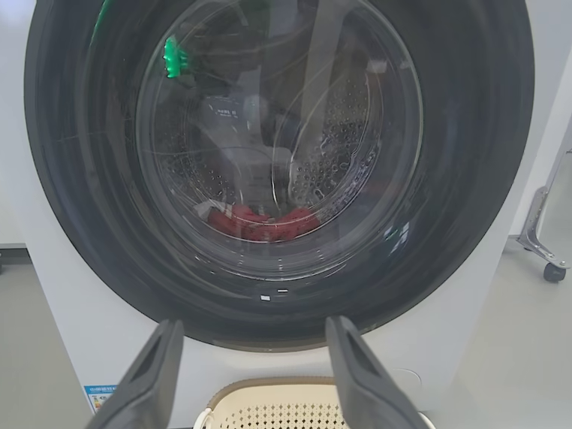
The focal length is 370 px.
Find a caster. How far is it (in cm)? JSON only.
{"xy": [553, 275], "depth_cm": 99.3}
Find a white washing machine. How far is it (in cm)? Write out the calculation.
Pixel: (273, 141)
Edges: (17, 213), (513, 213)
Apparent span = 513 - 17 = 496 px
Physical span ≈ 55.0 cm
Distance = focal length * physical span / apparent span = 370 * 55.0 / 496 = 41.0 cm
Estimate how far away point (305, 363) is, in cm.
51.2
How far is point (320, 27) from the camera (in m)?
0.340
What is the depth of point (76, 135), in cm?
32.8
